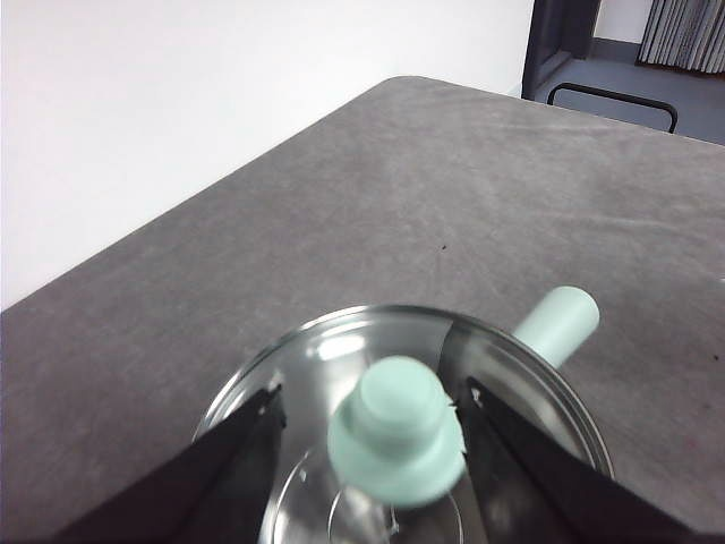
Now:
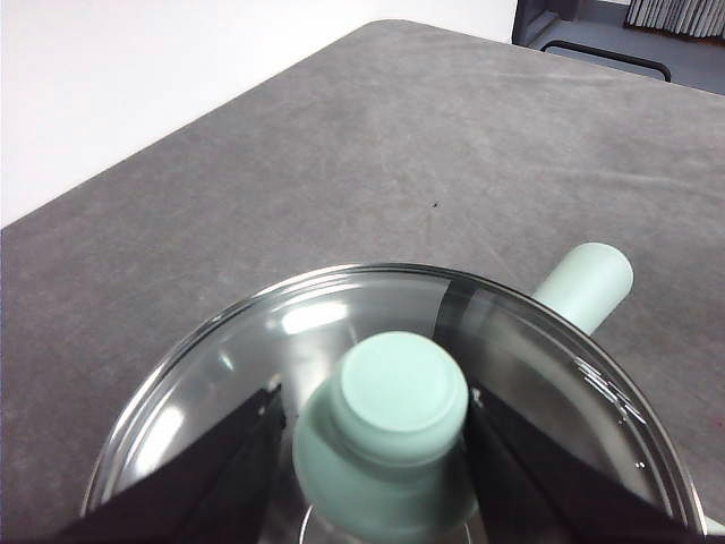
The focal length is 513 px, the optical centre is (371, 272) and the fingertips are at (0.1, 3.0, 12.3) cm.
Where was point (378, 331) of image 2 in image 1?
[390, 358]
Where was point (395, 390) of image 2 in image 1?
[396, 396]
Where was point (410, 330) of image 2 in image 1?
[409, 355]
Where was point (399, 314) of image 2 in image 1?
[409, 345]
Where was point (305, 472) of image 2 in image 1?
[339, 454]
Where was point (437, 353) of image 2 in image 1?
[426, 371]
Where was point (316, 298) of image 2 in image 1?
[343, 333]
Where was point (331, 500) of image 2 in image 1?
[355, 475]
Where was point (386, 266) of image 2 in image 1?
[397, 307]
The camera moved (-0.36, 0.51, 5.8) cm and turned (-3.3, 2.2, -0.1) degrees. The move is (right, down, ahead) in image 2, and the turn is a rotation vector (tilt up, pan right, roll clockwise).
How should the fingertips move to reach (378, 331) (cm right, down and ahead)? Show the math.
Same point in image 1: (390, 358)
Lens distortion: small
Corrected for the turn = (390, 358) rotated by (3.3, -2.2, 0.1) degrees = (370, 328)
Disparity in x = 370 − 378 = -8 px, too small to triangulate
Depth ≈ 20.1 cm
Right of the camera = (x − centre x) × depth ÷ focal length = (378 − 371) × 20.1 ÷ 513 = 0.3 cm
Down from the camera = (y − centre y) × depth ÷ focal length = (331 − 272) × 20.1 ÷ 513 = 2.3 cm
Offset = (right, down, depth) − fingertips = (0.3, 2.3, 20.1) − (0.1, 3.0, 12.3) = (0.2, -0.7, 7.8) cm
Between the fingers? no
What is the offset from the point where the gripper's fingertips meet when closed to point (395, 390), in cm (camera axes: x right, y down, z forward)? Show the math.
Same point in image 1: (396, 396)
Lens distortion: small
Corrected for the turn = (396, 396) rotated by (3.3, -2.2, 0.1) degrees = (376, 365)
Disparity in y = 365 − 390 = -25 px
Pixels from centre = 365 − 272 = 93 px
Depth = (focal length × move down − pixels from centre × move ahead) ÷ disparity = (513 × 0.51 − 93 × 5.8) ÷ (-25) = (261.63 − 539.4) ÷ (-25) = -277.77 ÷ (-25) = 11.1 cm
Right of the camera = (x − centre x) × depth ÷ focal length = (395 − 371) × 11.1 ÷ 513 = 0.5 cm
Down from the camera = (y − centre y) × depth ÷ focal length = (390 − 272) × 11.1 ÷ 513 = 2.6 cm
Offset = (right, down, depth) − fingertips = (0.5, 2.6, 11.1) − (0.1, 3.0, 12.3) = (0.4, -0.4, -1.2) cm
Between the fingers? yes
